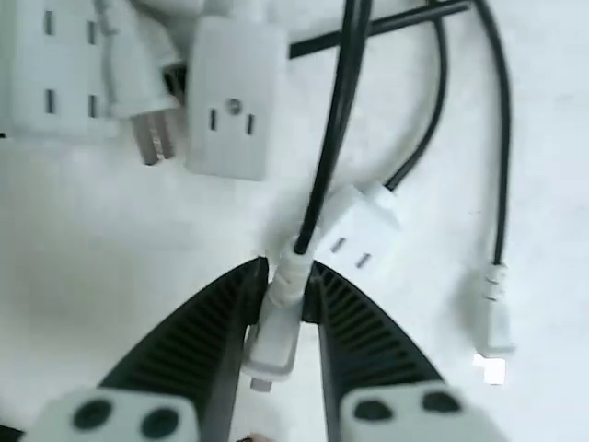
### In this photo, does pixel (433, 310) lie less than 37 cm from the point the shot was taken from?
yes

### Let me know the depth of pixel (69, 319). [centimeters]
19.4 cm

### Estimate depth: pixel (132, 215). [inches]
6.8 in

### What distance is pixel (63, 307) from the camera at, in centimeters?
19.1 cm

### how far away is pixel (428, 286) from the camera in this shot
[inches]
7.1 in

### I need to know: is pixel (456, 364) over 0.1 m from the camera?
yes

